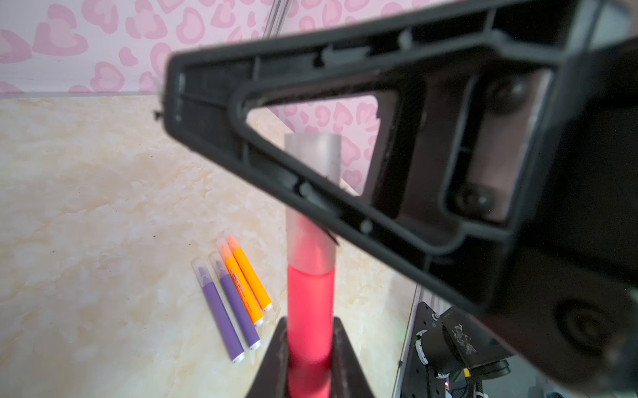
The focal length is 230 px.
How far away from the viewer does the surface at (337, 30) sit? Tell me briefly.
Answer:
The surface at (337, 30) lies at roughly 1.7 in from the camera.
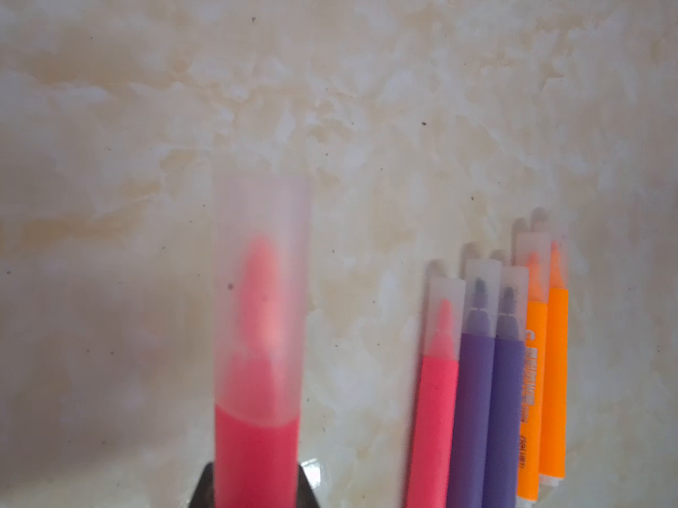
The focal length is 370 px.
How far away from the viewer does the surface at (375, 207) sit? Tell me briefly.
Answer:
The surface at (375, 207) lies at roughly 7.3 in from the camera.
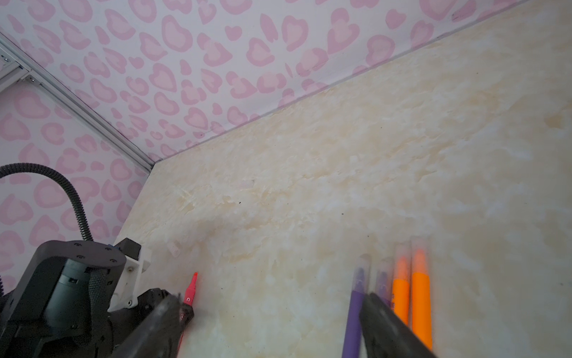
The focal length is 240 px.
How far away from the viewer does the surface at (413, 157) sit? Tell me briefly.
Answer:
The surface at (413, 157) lies at roughly 13.7 in from the camera.
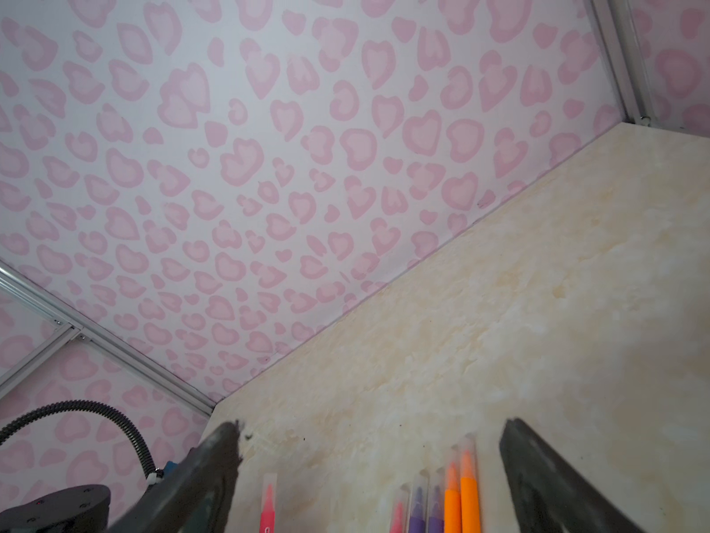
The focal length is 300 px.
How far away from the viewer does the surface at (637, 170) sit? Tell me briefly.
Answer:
The surface at (637, 170) lies at roughly 15.4 in from the camera.
